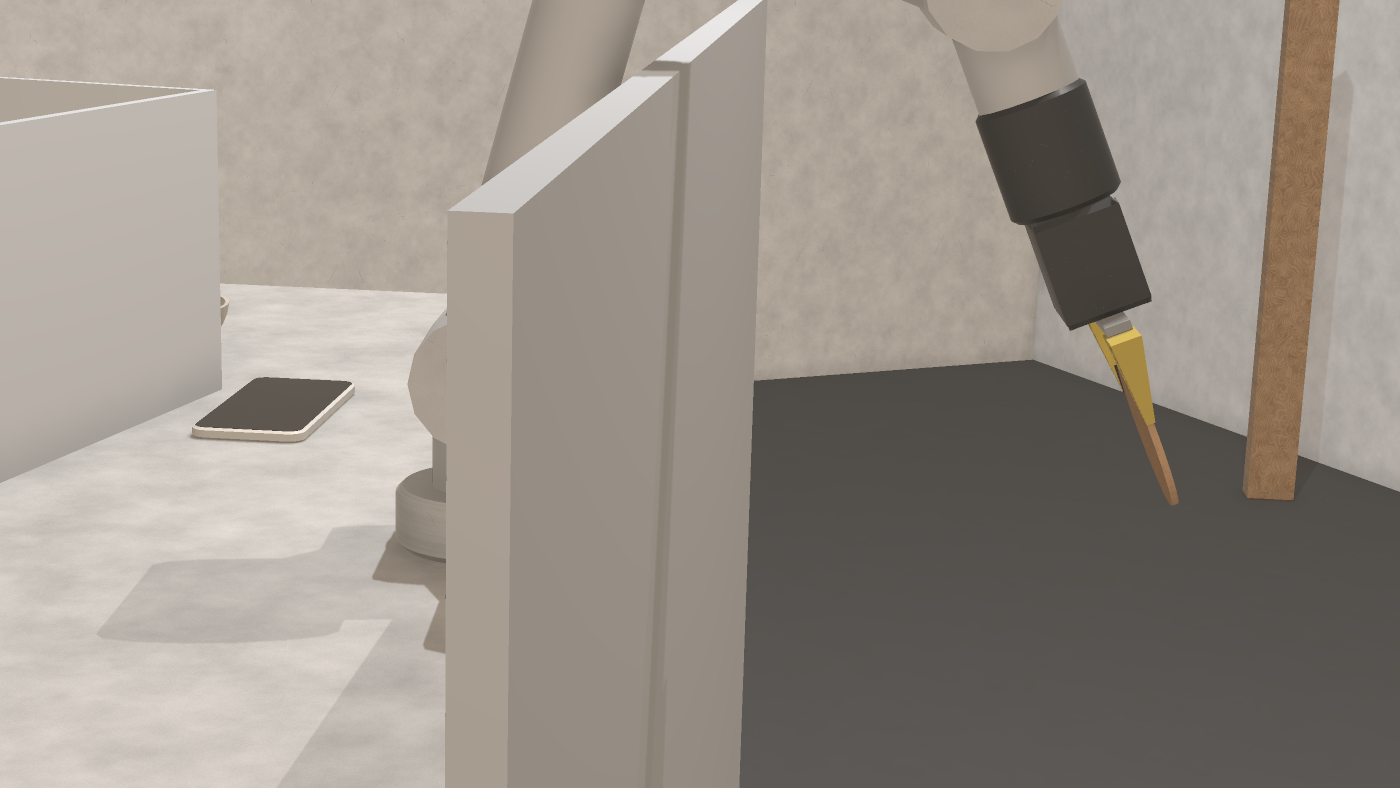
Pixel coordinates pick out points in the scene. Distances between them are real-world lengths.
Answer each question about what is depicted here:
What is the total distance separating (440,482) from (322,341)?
590mm

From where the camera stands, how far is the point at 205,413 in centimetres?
157.7

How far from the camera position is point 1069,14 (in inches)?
216.32

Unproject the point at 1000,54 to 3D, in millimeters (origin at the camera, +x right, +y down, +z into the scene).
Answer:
(163, -184, 1214)

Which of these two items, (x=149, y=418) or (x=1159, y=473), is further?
(x=149, y=418)

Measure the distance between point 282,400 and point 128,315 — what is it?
0.426ft

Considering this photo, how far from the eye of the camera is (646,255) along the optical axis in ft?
3.46

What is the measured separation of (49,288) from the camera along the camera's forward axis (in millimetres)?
1419

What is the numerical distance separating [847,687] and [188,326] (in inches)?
75.79

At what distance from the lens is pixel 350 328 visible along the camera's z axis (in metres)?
1.88

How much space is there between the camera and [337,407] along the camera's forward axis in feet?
5.24

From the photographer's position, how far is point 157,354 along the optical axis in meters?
1.56

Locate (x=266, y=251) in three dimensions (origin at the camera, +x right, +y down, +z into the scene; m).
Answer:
(-0.933, -0.307, 4.819)

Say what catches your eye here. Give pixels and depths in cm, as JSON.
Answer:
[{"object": "phone", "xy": [274, 410], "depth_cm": 155.7}]

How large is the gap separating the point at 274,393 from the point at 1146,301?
0.67 metres

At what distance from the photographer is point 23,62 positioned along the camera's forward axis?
451.9cm

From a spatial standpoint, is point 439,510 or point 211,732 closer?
point 211,732

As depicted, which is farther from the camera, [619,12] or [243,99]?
[243,99]
